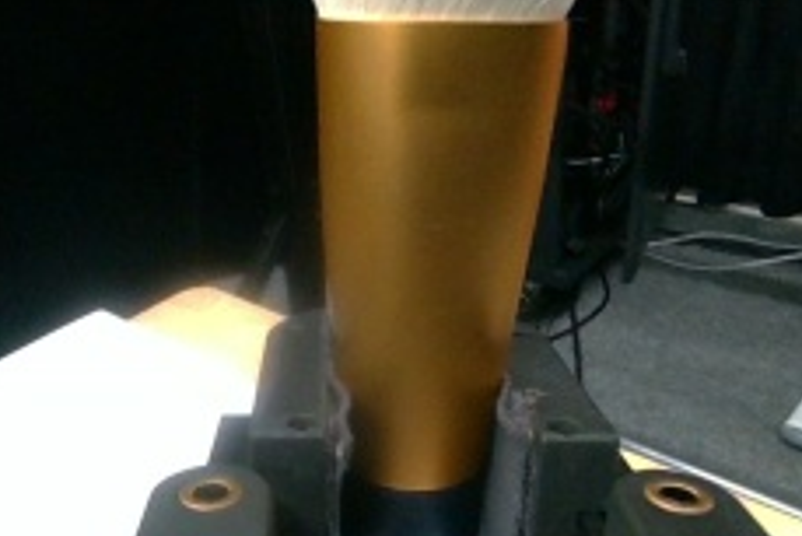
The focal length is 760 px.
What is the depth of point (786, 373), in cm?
146.1
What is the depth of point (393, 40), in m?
0.064
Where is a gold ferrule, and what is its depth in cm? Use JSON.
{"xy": [436, 89], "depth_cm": 6.6}
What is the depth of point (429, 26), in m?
0.063
